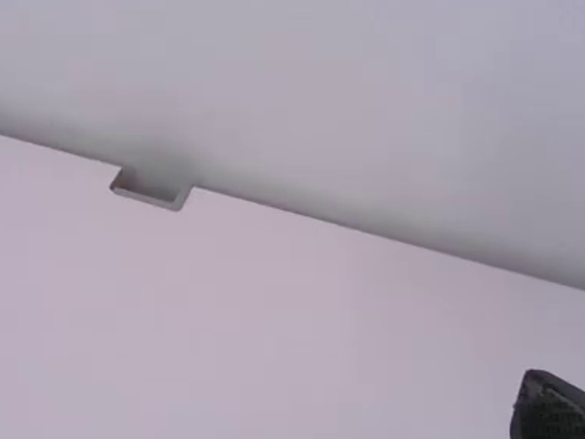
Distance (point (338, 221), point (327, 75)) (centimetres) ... 14
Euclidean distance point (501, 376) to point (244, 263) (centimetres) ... 19
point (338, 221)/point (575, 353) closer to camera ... point (575, 353)
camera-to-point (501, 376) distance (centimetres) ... 42
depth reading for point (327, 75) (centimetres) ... 43
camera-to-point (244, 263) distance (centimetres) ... 46
